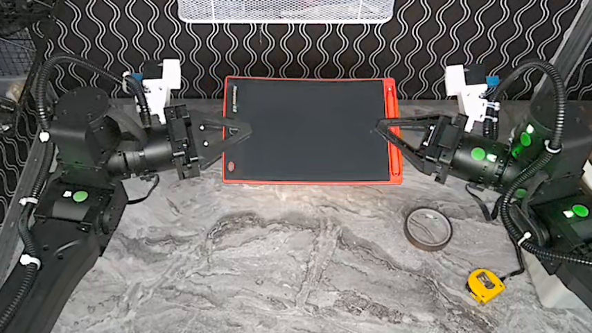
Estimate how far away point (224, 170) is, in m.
0.634
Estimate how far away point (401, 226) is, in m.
1.017
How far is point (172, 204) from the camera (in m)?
1.050
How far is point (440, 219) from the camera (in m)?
1.022
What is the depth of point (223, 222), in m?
1.022
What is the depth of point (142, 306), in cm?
91.6
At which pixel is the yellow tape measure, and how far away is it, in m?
(486, 288), 0.914 m
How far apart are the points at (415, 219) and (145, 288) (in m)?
0.537
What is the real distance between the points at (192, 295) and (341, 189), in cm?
36.9
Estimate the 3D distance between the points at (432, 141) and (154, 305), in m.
0.575
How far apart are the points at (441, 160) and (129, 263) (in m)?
0.626
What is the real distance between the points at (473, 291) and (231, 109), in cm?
57.1
